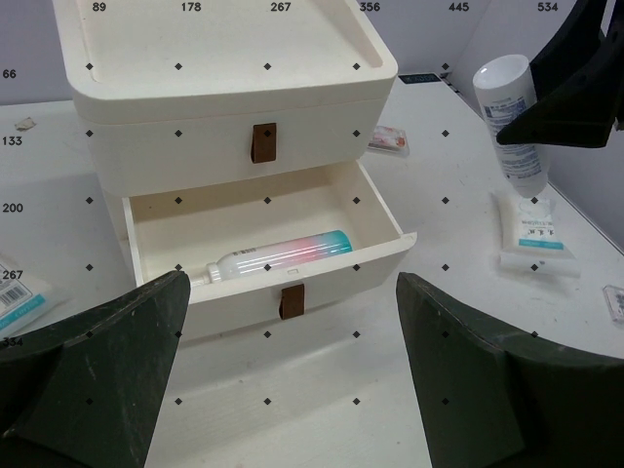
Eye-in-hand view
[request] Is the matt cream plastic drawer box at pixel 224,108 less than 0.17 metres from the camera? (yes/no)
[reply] no
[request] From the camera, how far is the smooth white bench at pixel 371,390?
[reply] 0.422 metres
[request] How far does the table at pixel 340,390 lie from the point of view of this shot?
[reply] 0.415 metres
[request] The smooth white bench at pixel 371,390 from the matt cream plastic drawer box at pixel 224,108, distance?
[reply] 0.327 metres
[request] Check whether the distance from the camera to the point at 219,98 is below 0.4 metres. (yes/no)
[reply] yes
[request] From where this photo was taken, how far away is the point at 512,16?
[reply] 0.777 metres
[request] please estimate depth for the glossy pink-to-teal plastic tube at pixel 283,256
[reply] 0.354 metres
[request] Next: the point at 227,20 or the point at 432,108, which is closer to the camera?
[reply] the point at 227,20
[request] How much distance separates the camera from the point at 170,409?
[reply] 0.372 metres
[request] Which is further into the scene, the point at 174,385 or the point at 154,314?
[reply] the point at 174,385
